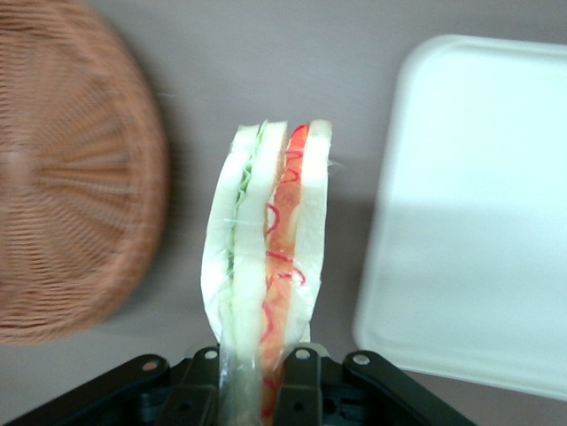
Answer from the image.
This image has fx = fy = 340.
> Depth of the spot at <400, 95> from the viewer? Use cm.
26.4 centimetres
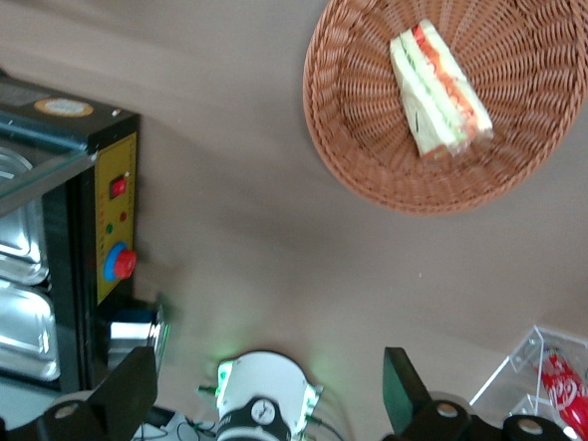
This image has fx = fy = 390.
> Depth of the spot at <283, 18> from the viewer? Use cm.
44.7 centimetres
